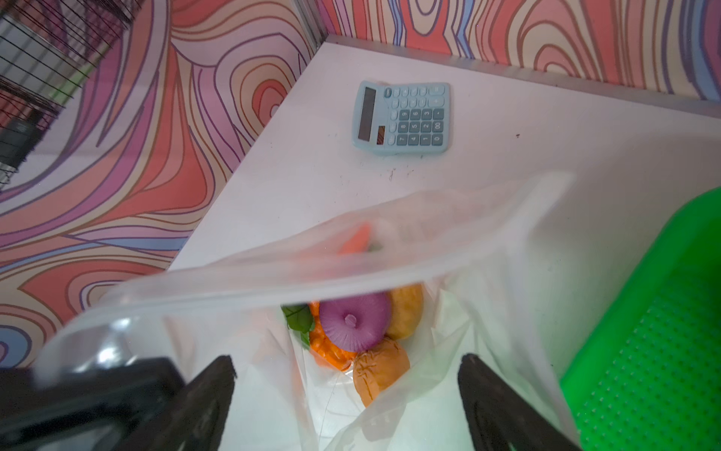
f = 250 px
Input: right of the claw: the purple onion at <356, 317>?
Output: Yes
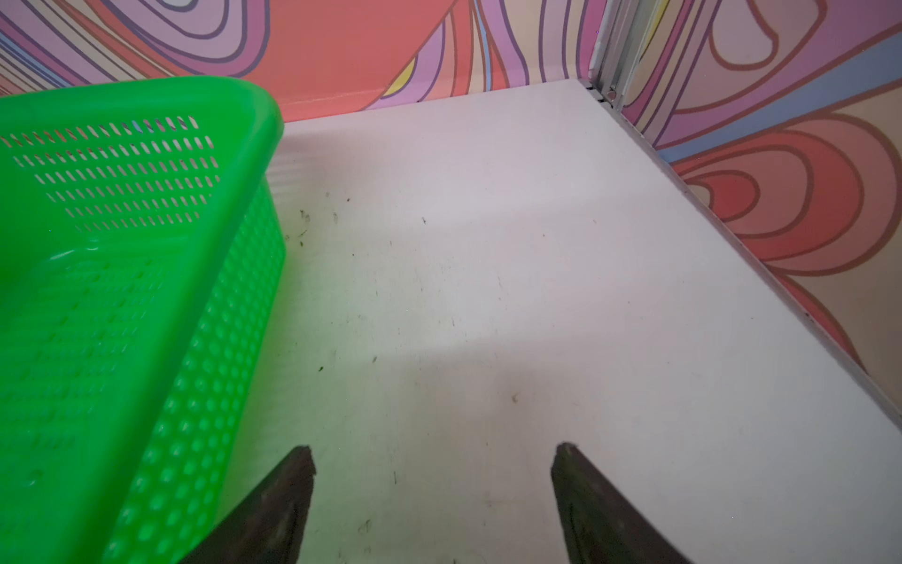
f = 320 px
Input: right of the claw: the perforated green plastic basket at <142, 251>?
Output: No
